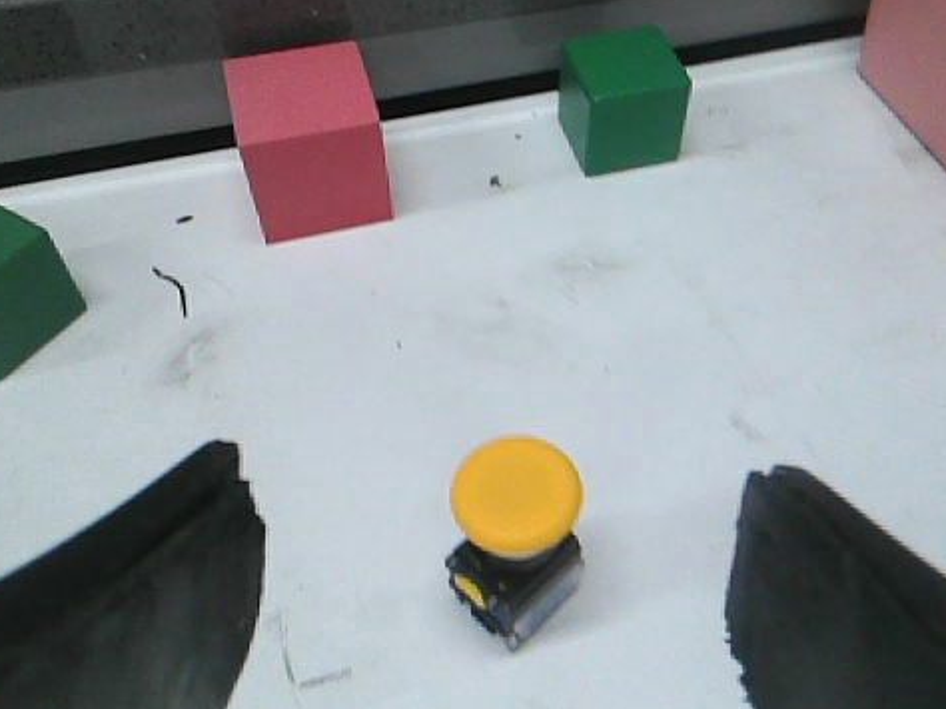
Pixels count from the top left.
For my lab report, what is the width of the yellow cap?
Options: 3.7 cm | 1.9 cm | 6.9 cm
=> 3.7 cm
